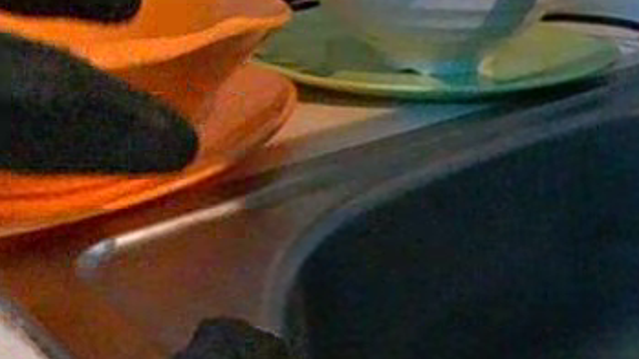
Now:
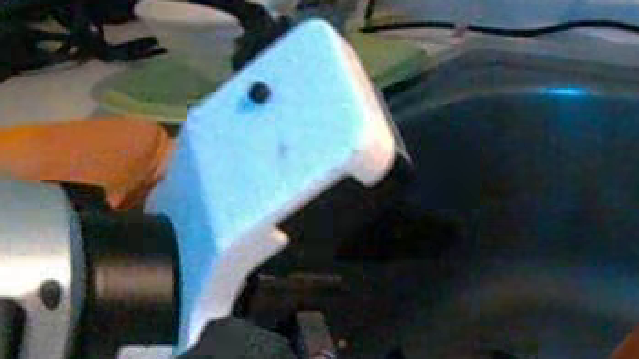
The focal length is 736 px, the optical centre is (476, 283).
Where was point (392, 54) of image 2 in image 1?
[579, 46]
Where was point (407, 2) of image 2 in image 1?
out of view
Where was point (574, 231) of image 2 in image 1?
out of view
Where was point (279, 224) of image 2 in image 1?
moved
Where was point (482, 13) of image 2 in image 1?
out of view
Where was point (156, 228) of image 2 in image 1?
moved
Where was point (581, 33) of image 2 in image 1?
out of view
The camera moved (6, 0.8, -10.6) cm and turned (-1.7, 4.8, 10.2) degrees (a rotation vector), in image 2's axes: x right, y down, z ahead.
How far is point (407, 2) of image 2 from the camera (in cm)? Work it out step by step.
Match in image 1: out of view, so can't triangulate
Depth by eye ≈ 68.7 cm
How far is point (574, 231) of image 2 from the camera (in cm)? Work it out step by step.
Match in image 1: out of view, so can't triangulate
Depth by eye ≈ 57.4 cm
